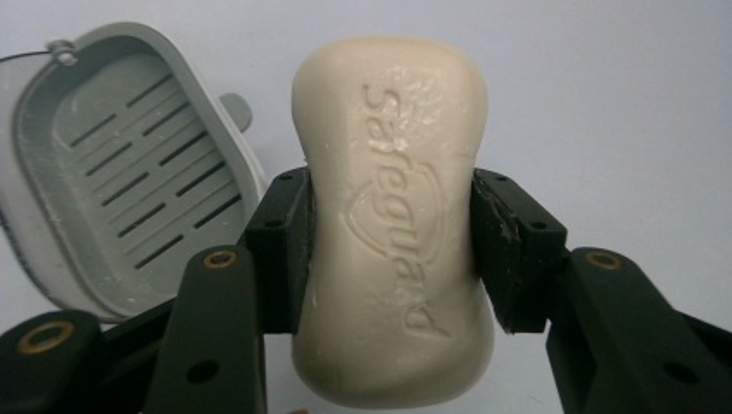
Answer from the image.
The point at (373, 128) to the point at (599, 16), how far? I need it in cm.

26.7 centimeters

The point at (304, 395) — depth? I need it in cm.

17.6 centimeters

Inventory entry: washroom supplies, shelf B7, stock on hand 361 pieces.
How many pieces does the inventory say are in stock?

361 pieces

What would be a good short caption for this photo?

Gripper holding a Safeguard soap bar

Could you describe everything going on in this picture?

A black two-fingered gripper is pinching a cream-coloured bar of soap with the word Safeguard molded into it. To the left, an open grey dish with slots in its base and a clear cover sits on a plain pale surface.

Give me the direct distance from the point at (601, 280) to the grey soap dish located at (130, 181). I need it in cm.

17.6 centimeters

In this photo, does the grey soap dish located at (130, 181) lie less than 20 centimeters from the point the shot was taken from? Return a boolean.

True

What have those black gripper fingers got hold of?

The gripper is holding a cream-coloured bar of Safeguard soap.

